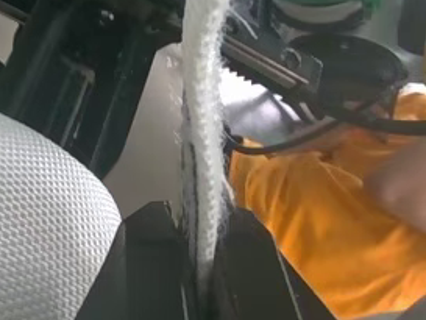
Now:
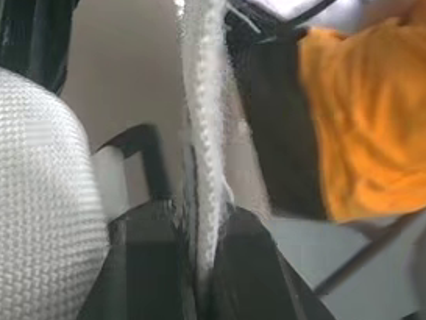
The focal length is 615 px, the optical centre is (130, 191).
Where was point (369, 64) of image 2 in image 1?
[289, 187]
